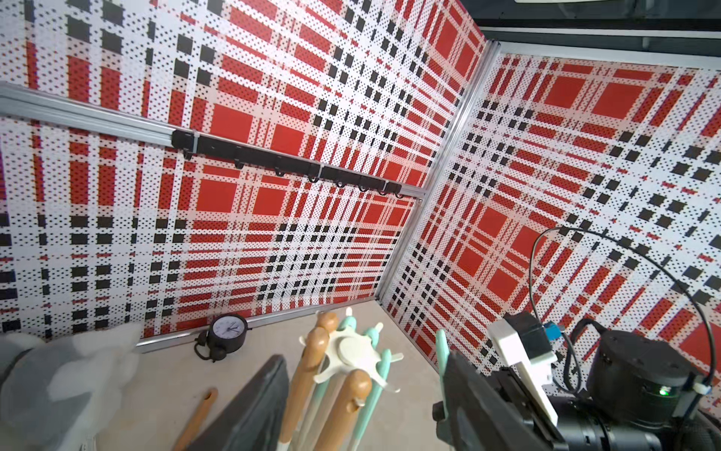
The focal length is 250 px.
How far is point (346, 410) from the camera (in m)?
0.200
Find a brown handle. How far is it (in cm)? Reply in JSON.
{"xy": [199, 417], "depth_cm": 47.6}
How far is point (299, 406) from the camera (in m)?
0.240
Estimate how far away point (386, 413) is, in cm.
63.8
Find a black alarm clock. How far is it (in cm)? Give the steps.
Location: (223, 339)
Endpoints: (210, 325), (234, 351)
Span in pixels = √((234 − 210)² + (351 − 325)²) = 35 px
True span ≈ 8.2 cm
Distance from the camera = focal length × true span ÷ span in pixels = 250 × 8.2 ÷ 35 = 58.6 cm
